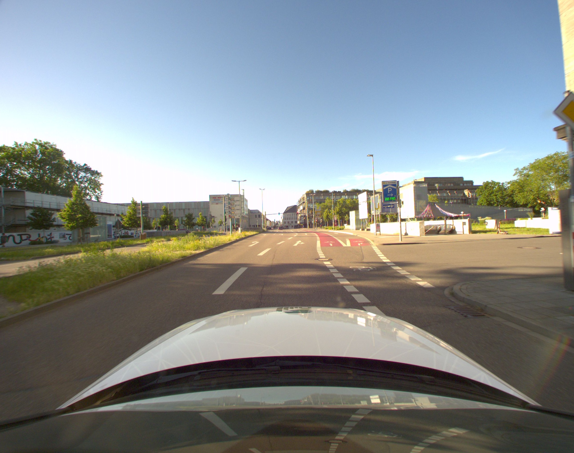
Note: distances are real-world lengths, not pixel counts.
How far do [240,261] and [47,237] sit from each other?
48128mm

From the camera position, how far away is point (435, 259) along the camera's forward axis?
8326 mm

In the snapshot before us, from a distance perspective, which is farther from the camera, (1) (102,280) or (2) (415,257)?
(2) (415,257)

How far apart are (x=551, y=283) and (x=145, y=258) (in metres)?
11.1

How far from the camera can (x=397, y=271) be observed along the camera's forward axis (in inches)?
264

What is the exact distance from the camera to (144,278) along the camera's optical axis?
6.28m

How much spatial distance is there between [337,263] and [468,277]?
12.9 ft

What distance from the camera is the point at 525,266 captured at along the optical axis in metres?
6.57

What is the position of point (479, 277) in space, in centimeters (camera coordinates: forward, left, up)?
(576, -507, -137)

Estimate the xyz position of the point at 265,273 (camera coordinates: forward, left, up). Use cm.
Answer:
(683, 80, -151)

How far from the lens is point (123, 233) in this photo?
171 ft

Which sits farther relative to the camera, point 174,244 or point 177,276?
point 174,244

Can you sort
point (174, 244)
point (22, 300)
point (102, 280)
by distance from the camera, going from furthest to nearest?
point (174, 244) > point (102, 280) > point (22, 300)

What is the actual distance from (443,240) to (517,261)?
7835 mm

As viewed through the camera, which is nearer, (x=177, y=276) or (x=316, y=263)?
(x=177, y=276)

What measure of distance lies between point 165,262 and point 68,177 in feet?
211

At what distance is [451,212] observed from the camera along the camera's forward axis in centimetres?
6312

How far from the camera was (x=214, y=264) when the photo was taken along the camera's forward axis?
8.37 m

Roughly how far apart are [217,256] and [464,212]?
272ft

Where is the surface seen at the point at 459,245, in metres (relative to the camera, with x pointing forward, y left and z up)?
(12.04, -9.46, -1.12)

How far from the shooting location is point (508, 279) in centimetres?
505

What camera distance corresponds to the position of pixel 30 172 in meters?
46.6

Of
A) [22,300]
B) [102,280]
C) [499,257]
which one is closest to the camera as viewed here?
[22,300]
